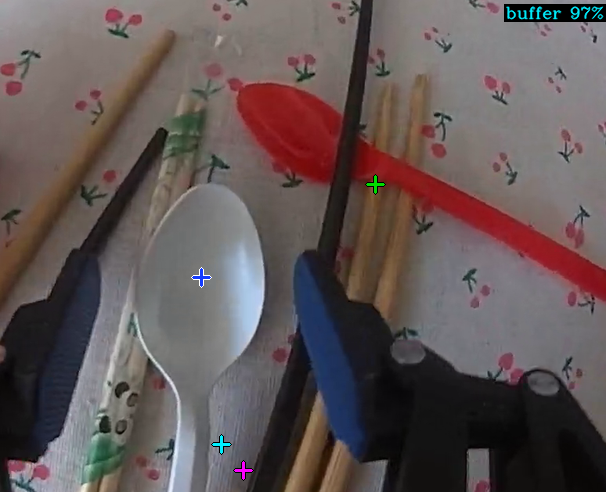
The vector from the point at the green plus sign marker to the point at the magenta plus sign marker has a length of 9.6 cm.
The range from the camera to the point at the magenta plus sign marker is 13.1 cm.
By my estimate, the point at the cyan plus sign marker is 13.1 cm from the camera.
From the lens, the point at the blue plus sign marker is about 12.6 cm away.
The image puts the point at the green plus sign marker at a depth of 15.2 cm.
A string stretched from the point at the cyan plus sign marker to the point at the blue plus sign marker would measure 5.1 cm.
